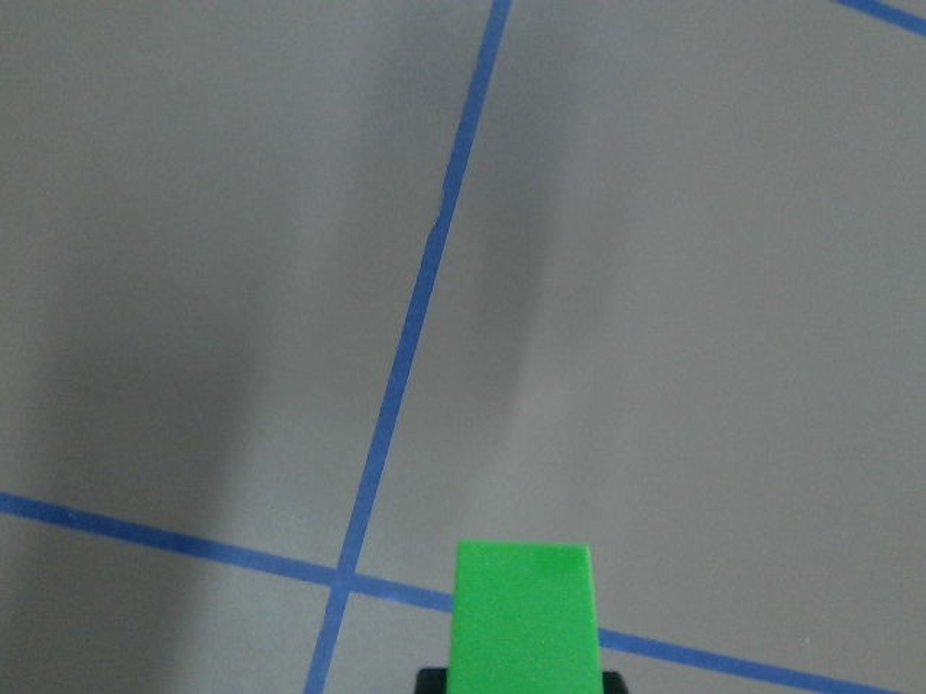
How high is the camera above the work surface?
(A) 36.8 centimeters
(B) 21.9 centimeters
A
